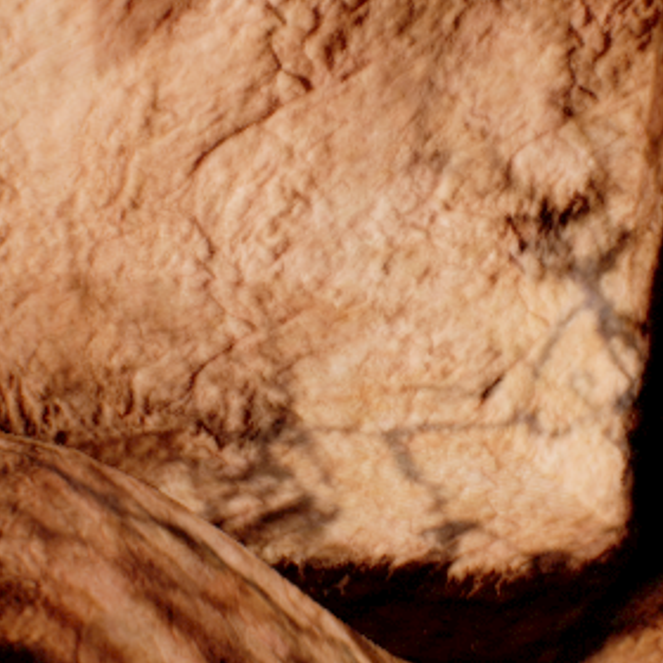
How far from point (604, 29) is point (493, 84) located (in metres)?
0.49

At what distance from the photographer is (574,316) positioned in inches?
109

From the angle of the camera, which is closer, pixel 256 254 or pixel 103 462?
pixel 256 254

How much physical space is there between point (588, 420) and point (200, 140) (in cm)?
172

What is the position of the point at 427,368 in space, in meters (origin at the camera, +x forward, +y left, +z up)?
(2.64, -0.34, -0.12)

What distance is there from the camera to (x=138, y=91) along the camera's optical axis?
240 cm

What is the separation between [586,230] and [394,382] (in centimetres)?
91

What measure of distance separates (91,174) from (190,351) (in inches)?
27.1

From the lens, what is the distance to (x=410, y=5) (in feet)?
7.95

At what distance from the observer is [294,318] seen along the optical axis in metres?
2.60

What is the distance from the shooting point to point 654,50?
2.67 metres

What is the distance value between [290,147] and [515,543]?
1.74 meters

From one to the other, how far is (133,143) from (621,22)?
178 cm

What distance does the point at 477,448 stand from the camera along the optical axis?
9.08ft

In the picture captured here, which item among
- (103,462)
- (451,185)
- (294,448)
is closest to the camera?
(451,185)

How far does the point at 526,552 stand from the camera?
301 cm

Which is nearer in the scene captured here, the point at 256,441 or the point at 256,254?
the point at 256,254

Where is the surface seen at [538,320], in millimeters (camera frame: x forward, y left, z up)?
(2715, -761, 49)

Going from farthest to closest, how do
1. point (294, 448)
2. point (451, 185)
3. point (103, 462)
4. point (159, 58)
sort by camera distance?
1. point (103, 462)
2. point (294, 448)
3. point (451, 185)
4. point (159, 58)

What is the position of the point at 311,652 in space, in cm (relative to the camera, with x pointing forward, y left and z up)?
(301, 6, -120)

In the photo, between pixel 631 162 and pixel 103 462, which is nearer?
pixel 631 162

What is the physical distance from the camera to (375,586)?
3193 millimetres

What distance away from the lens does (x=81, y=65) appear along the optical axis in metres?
2.38
